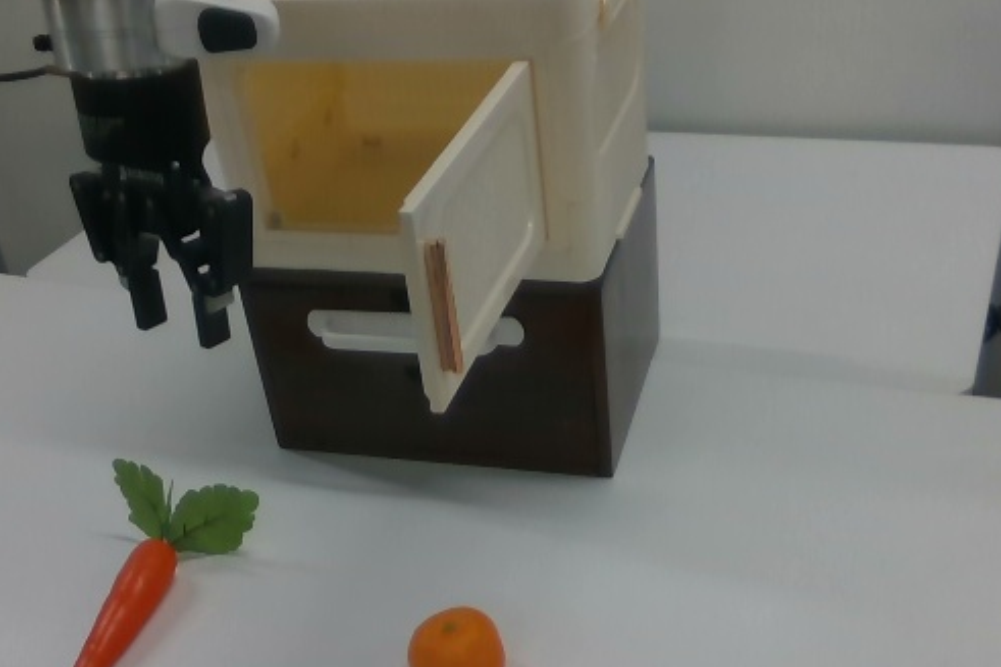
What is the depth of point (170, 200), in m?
0.748
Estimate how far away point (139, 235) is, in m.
0.796
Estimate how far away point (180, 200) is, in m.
0.743
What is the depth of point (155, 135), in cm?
72.0
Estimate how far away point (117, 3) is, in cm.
67.9
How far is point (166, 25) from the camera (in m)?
0.691
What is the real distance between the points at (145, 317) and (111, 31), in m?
0.204
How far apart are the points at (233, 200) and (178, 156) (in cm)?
4.2
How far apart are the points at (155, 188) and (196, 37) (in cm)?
9.9
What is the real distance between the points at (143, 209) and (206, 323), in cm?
8.0
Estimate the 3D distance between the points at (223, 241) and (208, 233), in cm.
1.0
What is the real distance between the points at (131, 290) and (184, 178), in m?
0.108
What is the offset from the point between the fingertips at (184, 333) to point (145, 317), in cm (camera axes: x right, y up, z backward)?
-2.8, 1.1, -1.0
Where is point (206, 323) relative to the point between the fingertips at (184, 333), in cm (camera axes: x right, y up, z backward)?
2.1, 0.5, 3.4
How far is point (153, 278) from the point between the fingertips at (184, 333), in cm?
4.4
